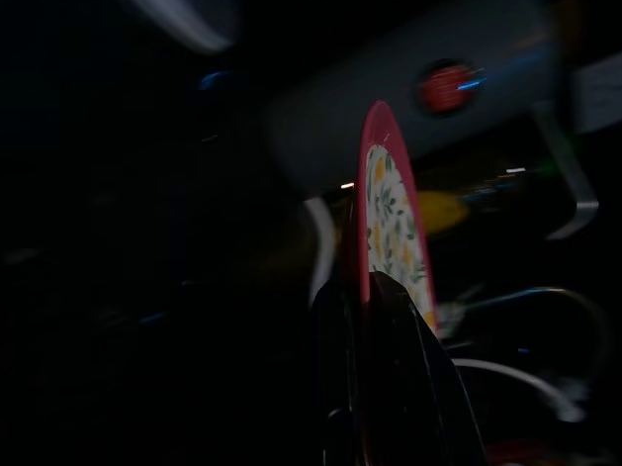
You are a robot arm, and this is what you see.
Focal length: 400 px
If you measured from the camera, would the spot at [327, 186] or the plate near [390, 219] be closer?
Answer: plate near [390, 219]
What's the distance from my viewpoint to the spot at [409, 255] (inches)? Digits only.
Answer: 8.4
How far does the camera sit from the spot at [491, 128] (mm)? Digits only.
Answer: 379
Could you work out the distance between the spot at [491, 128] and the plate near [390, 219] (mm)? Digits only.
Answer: 250
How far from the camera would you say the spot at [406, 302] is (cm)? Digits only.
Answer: 8.5
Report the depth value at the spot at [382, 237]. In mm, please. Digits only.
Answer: 177
